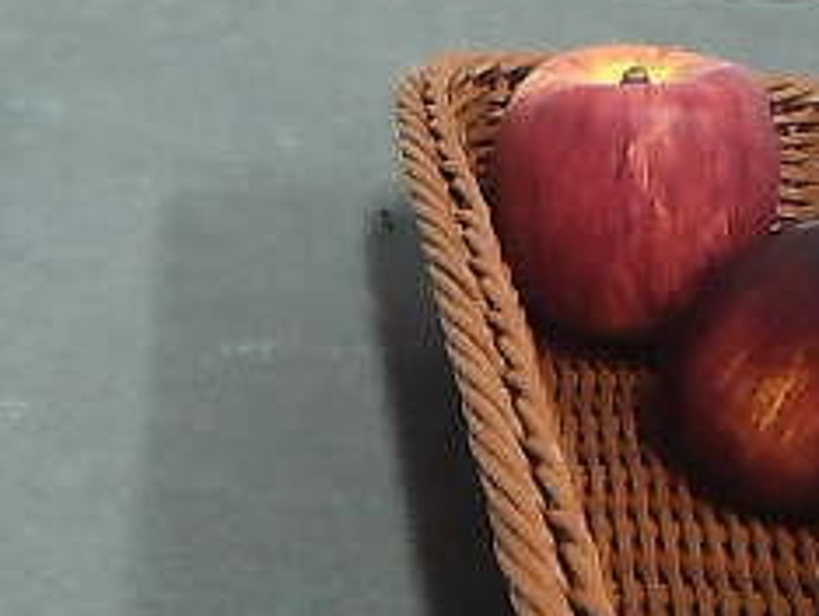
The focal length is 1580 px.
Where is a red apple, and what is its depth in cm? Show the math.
Position in the image: (635, 155)
Endpoints: (635, 47), (635, 337)
Size in the image = 337 − 47 = 290 px
True size ≈ 7.0 cm
Depth = focal length × true size / size in the image = 1580 × 7.0 / 290 = 38.1 cm
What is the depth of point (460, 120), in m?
0.41
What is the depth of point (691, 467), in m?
0.36
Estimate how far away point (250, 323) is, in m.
0.41
